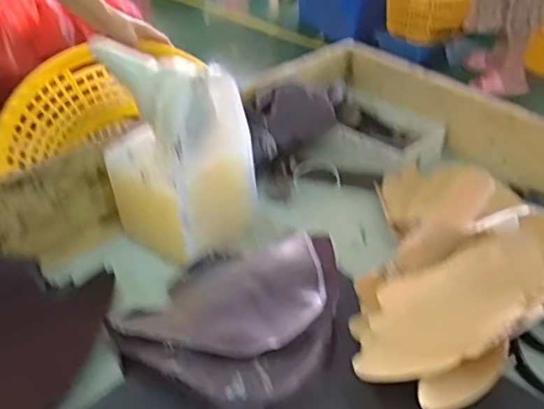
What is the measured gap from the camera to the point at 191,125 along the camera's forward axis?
0.50 metres

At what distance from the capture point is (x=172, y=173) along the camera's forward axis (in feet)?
1.68

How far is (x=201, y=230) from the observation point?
0.55 meters

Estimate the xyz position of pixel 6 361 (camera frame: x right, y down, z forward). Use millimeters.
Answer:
(-231, 136, 483)

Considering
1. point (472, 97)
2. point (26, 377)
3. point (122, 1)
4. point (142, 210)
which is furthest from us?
point (122, 1)

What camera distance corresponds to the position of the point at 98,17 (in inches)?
36.40

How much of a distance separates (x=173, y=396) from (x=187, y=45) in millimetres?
2516

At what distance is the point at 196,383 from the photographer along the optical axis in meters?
0.42

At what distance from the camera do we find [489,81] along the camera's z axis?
2419 millimetres

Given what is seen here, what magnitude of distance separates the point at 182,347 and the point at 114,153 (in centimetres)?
22.8

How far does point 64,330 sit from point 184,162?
0.19 metres

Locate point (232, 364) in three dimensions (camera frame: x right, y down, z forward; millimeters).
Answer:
(-31, 125, 433)

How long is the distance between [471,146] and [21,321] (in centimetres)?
55.7

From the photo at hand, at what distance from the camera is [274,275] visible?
1.639 feet

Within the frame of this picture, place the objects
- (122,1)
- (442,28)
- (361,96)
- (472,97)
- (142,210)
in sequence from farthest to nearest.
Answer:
1. (442,28)
2. (122,1)
3. (361,96)
4. (472,97)
5. (142,210)

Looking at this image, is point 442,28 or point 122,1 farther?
point 442,28

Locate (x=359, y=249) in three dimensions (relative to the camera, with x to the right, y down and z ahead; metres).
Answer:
(0.096, 0.050, 0.613)

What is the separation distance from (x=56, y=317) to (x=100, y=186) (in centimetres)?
15.7

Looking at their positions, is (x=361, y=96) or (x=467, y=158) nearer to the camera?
(x=467, y=158)

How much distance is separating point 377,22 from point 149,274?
2.23 meters

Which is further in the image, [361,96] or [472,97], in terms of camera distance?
[361,96]

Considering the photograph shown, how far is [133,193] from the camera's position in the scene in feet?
1.87

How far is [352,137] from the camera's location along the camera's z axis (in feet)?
2.36
